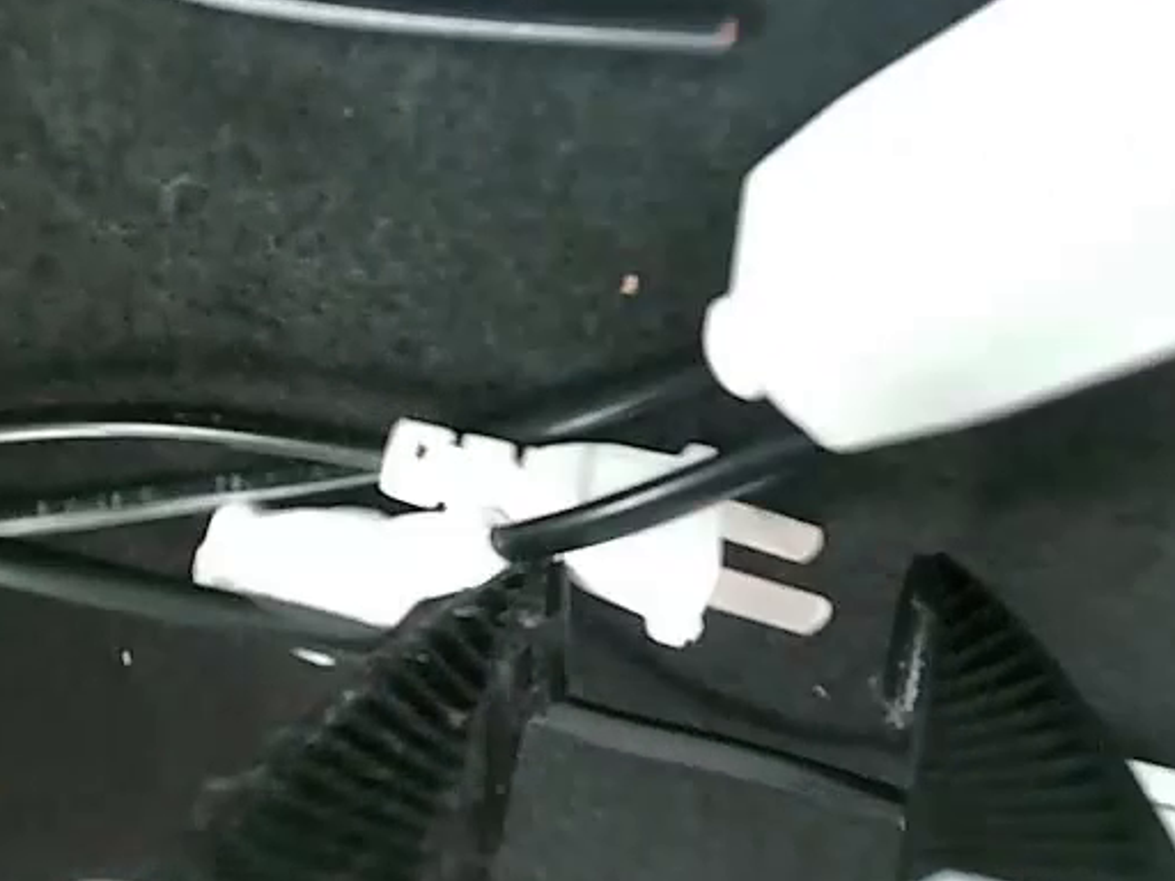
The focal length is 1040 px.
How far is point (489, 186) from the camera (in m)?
0.108
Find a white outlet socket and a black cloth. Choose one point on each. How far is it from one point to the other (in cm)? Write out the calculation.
White outlet socket: at (1072, 212), depth ≈ 7.9 cm
Black cloth: at (196, 212), depth ≈ 11.0 cm
Offset in the image plane ≈ 8.0 cm
Depth offset = 11.0 - 7.9 = 3.1 cm
Distance = √(offset in the image plane² + depth offset²) = √(8.0² + 3.1²) = 8.6 cm
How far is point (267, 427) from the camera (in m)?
0.126
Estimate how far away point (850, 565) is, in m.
0.141
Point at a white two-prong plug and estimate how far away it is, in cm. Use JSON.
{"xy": [646, 577], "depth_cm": 12.7}
